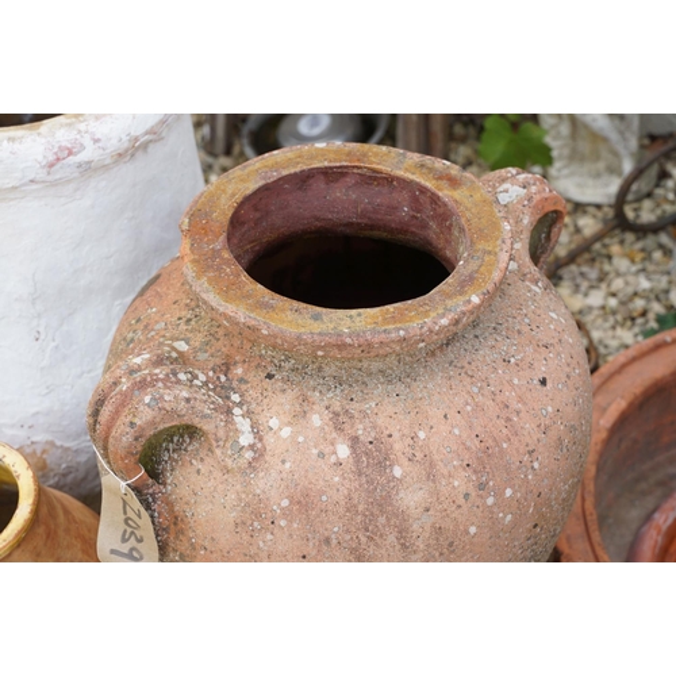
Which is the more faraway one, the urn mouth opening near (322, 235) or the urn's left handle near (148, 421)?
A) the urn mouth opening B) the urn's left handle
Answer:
A
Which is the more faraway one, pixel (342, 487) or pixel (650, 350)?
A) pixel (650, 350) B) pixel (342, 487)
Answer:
A
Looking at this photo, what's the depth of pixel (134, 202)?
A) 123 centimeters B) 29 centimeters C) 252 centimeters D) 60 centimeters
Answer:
A
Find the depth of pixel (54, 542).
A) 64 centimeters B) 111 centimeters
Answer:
B
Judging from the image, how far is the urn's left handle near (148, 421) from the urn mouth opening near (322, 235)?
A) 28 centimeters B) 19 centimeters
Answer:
A
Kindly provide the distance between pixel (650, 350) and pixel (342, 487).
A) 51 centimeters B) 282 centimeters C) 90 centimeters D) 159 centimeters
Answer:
A
